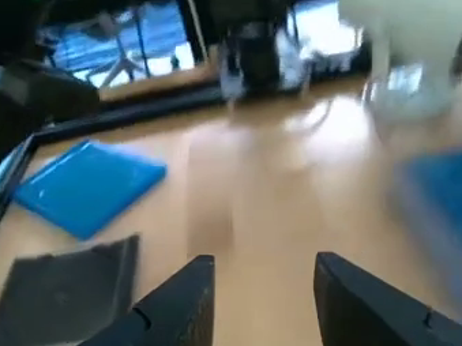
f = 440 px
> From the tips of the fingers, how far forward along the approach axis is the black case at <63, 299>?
10.3 inches
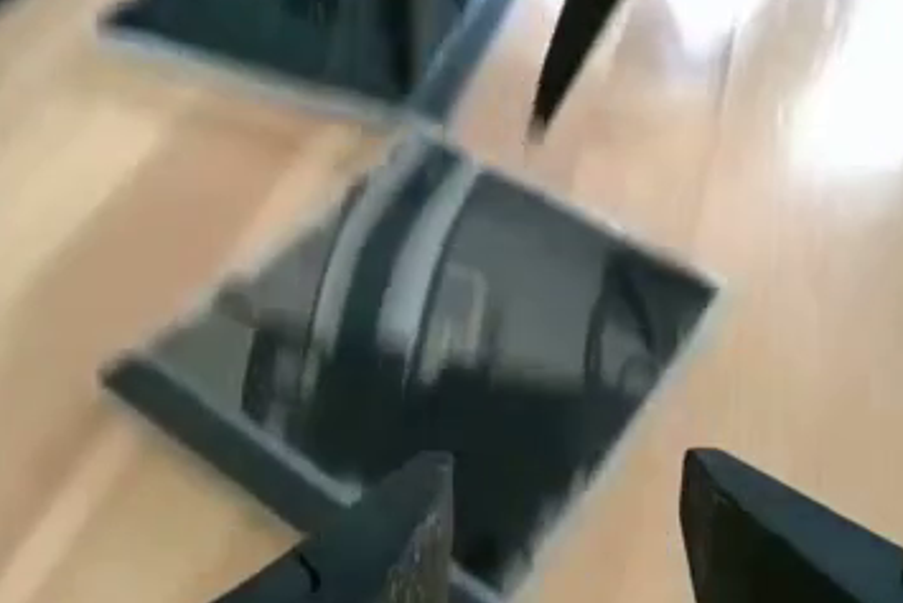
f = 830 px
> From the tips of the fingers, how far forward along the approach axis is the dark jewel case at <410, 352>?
5.3 inches
